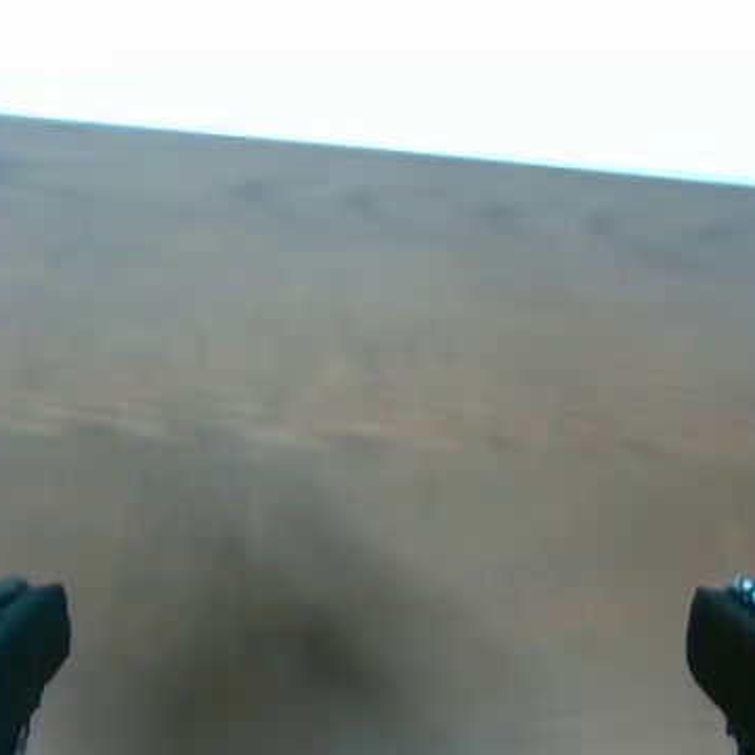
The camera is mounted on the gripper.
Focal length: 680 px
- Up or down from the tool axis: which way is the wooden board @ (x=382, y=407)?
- Down
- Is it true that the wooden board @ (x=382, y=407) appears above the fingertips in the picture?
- Yes
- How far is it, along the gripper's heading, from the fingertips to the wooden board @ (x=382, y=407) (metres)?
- About 0.274 m
